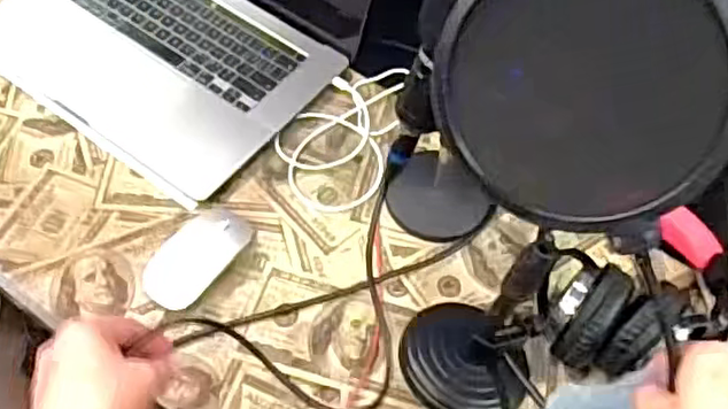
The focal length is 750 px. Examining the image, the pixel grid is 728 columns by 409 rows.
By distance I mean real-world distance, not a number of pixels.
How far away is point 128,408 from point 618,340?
1.265ft

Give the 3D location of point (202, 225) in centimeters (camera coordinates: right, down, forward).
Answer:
(-15.4, 2.0, 71.5)

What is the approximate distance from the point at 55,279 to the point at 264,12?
1.299 ft

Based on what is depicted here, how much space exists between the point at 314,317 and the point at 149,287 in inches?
6.04

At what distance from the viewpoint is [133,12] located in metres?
0.861

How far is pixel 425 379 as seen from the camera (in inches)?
24.29

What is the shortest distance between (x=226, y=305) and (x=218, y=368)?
6.0 centimetres

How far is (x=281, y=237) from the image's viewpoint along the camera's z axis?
729mm

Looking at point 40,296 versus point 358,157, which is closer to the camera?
point 40,296

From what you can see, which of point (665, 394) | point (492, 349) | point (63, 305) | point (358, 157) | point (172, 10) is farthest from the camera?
point (172, 10)

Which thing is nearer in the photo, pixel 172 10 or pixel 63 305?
pixel 63 305

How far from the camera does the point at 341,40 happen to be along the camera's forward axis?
87.3 centimetres

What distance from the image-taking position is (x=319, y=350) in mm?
669

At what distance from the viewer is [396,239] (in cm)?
73.5

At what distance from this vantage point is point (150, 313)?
2.220ft

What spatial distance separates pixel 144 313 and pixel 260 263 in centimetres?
11.4

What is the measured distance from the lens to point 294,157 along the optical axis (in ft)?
2.561

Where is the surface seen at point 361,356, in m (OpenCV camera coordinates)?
(-0.003, 0.135, 0.665)

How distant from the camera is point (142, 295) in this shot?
0.685m

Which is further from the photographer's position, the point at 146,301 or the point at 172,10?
the point at 172,10

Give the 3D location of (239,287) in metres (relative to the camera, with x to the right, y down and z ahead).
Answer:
(-0.116, 0.077, 0.695)

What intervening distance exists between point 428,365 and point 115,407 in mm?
258

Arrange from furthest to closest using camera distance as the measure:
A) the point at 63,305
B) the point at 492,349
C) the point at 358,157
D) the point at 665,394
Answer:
the point at 358,157, the point at 63,305, the point at 492,349, the point at 665,394
